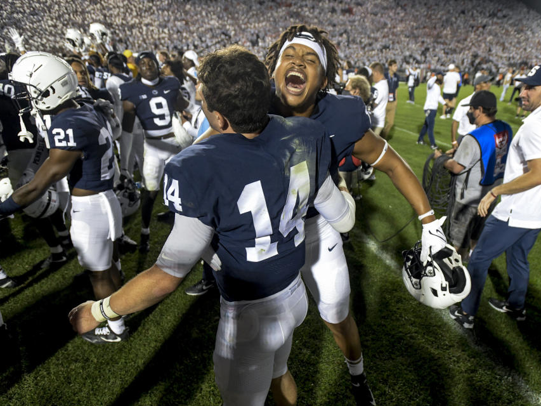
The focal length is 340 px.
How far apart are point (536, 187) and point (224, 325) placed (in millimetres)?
2814

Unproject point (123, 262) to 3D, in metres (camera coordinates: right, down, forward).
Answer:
(-1.77, 0.72, 4.06)

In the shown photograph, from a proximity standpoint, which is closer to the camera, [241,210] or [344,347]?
[241,210]

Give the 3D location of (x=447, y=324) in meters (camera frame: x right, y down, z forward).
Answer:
(1.65, 1.13, 3.15)

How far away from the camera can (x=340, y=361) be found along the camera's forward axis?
277 centimetres

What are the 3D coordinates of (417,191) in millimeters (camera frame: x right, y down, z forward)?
(925, -70, 2126)

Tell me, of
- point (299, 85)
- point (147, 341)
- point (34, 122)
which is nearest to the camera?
point (299, 85)

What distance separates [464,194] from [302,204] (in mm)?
2827

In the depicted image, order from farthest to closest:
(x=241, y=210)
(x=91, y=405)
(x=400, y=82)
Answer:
(x=400, y=82)
(x=91, y=405)
(x=241, y=210)

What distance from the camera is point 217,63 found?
128 cm

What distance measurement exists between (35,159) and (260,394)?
3242mm

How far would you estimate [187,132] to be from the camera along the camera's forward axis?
3986 mm

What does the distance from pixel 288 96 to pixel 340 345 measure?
1720 mm

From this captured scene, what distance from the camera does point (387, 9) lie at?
4035cm

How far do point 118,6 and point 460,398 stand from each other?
30551mm

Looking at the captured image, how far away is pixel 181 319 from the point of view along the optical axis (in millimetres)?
3203

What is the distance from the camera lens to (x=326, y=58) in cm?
223

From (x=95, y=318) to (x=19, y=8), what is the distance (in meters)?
18.0

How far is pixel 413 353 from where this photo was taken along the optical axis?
2.84m

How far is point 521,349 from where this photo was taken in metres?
2.90

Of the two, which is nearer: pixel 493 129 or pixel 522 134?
pixel 522 134

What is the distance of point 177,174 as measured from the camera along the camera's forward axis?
1.20m
